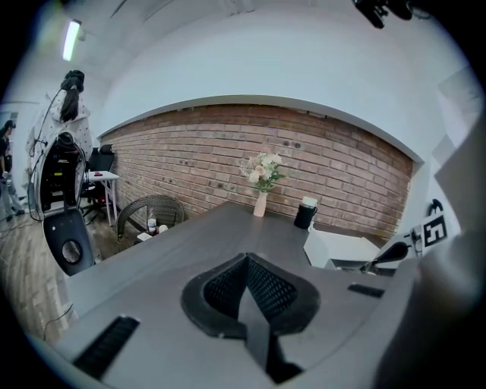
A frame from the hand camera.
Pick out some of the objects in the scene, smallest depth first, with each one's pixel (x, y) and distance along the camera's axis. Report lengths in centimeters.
- white flower bouquet: [261, 170], 46.2 cm
- black cup: [305, 213], 52.6 cm
- pink vase: [260, 205], 59.3 cm
- brown wicker chair: [168, 211], 79.9 cm

